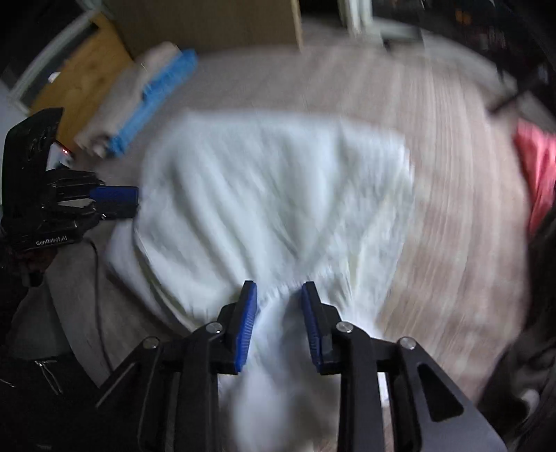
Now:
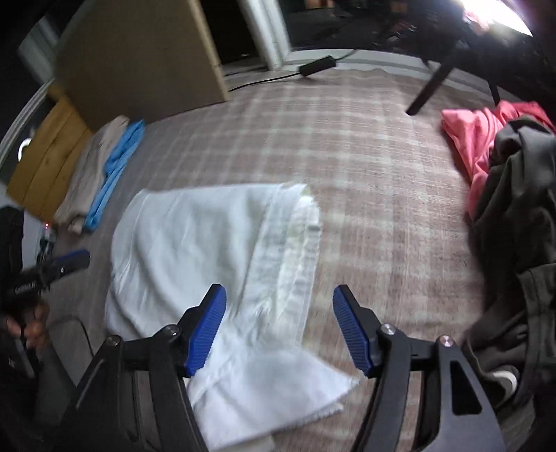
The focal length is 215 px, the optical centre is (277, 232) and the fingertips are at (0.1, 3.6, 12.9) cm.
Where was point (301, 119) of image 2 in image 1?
[382, 88]
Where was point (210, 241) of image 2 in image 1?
[283, 175]
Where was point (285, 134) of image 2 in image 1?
[367, 97]
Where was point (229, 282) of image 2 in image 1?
[303, 228]
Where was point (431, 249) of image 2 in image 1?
[497, 255]
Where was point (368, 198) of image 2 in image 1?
[452, 187]
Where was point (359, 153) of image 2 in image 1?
[443, 141]
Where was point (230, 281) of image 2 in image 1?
[305, 227]
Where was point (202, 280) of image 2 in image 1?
[264, 220]
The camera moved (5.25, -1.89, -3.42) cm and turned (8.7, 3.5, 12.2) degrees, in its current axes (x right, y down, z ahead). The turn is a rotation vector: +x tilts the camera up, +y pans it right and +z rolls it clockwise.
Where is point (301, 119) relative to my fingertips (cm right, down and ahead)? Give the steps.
Same point in image 1: (382, 88)
Lens distortion: too large to triangulate
Depth ≈ 26.8 cm
Right of the camera ≈ 3.3 cm
Down from the camera ≈ -15.8 cm
Offset = (right, down, depth) - fingertips = (3.3, -15.8, 26.8) - (0.1, 3.6, 12.9) = (3.2, -19.4, 13.9) cm
Would the fingertips close on that exact spot? no
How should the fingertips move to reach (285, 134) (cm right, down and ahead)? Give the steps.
Same point in image 1: (367, 97)
Lens distortion: too large to triangulate
Depth ≈ 26.2 cm
Right of the camera ≈ 1.1 cm
Down from the camera ≈ -12.9 cm
Offset = (right, down, depth) - fingertips = (1.1, -12.9, 26.2) - (0.1, 3.6, 12.9) = (1.0, -16.5, 13.3) cm
Would the fingertips close on that exact spot? no
